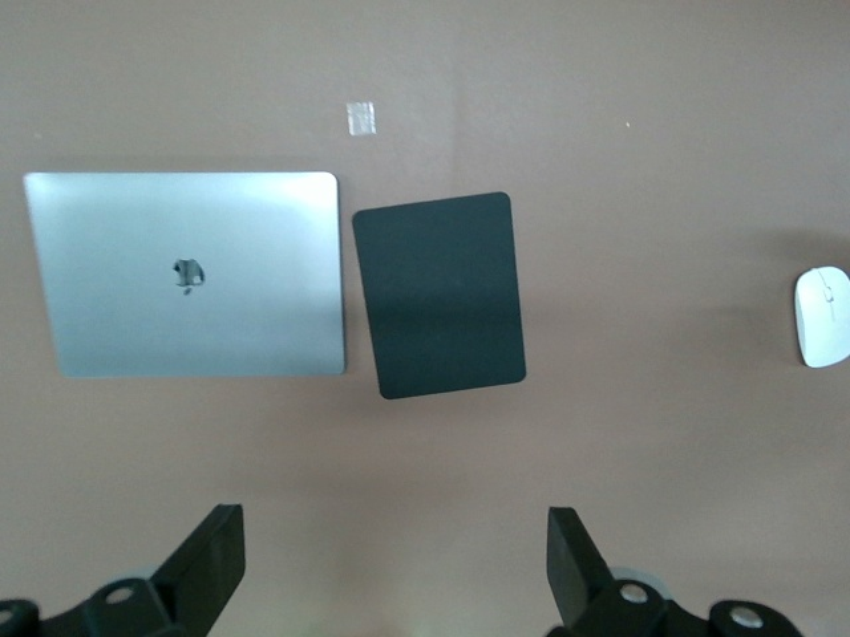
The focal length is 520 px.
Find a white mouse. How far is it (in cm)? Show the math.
Pixel: (821, 299)
Endpoints: (822, 267), (822, 366)
Size in the image = 366 - 267 = 99 px
True size ≈ 11.1 cm
Distance from the camera = focal length × true size / size in the image = 520 × 11.1 / 99 = 58.3 cm
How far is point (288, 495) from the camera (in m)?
0.595
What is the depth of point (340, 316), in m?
0.539
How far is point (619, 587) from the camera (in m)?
0.106
